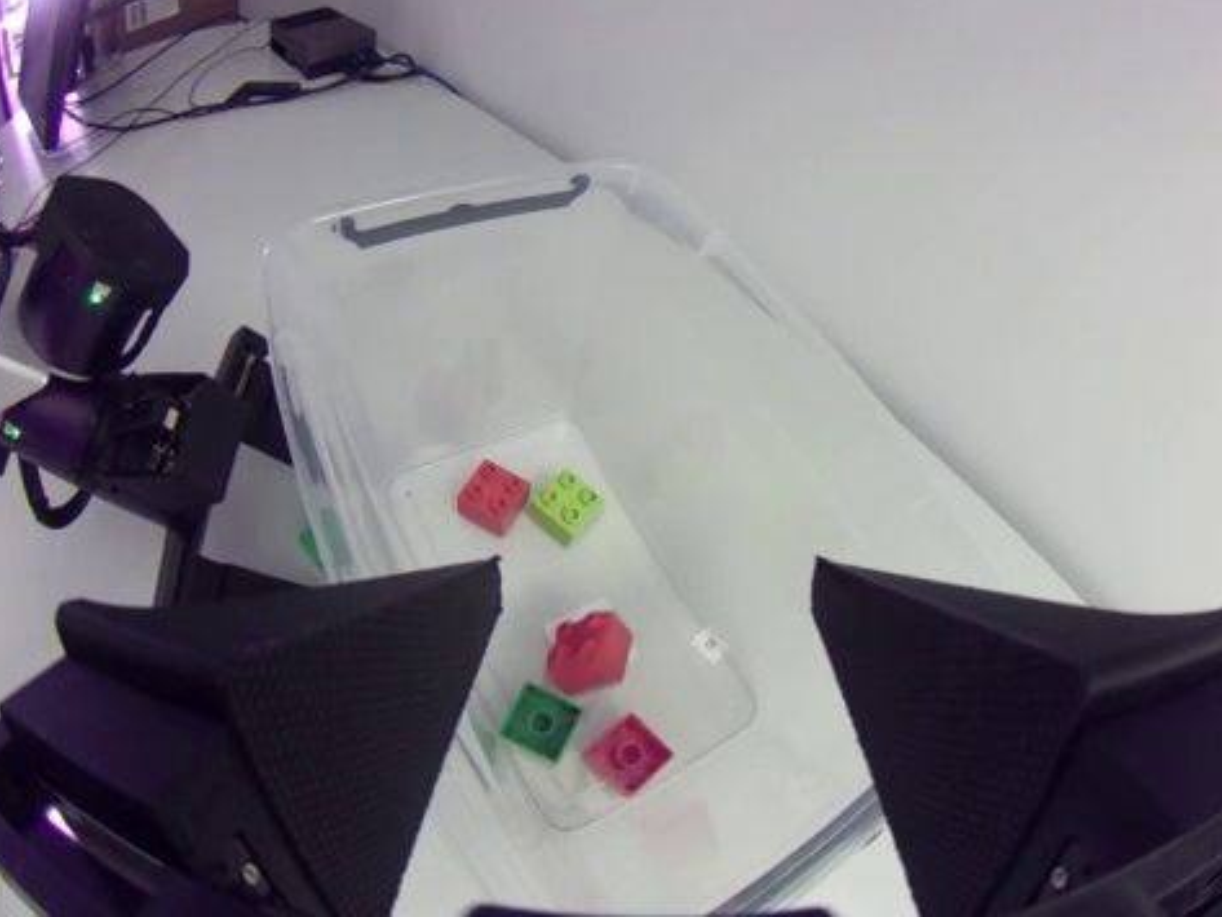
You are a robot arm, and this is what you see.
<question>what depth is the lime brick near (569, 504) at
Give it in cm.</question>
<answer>~32.7 centimeters</answer>
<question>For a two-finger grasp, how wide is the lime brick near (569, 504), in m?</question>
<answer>~0.037 meters</answer>
